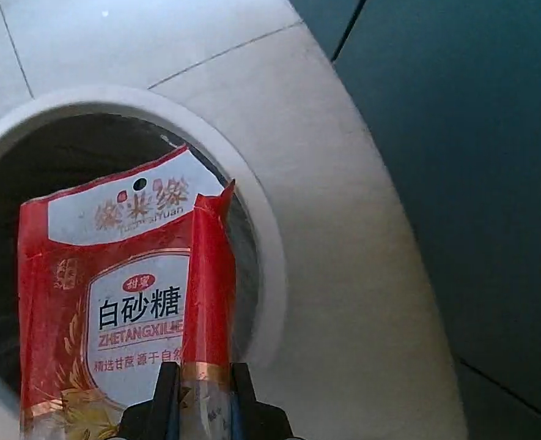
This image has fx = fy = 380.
1. Estimate the camera's range to the spot at pixel (425, 366). Answer in meters. Round it. Format: JSON
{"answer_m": 0.40}
2. I'd like the distance from the camera to the spot at pixel (284, 244). Answer in meters. Round it. Format: JSON
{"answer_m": 0.39}
3. I'd like the distance from the camera to the spot at pixel (470, 439). Answer in meters. Round it. Format: JSON
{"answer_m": 0.39}
4. camera to the spot at pixel (314, 131) distance pls
Answer in meters. Round it. Format: JSON
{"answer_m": 0.39}
5. From where this photo was taken, how far away is the spot at pixel (104, 76) (meters)? Round it. Format: JSON
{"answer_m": 0.38}
6. What depth would a depth sensor at the camera report for the spot at pixel (253, 71) (meters)? Round it. Format: JSON
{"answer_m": 0.39}
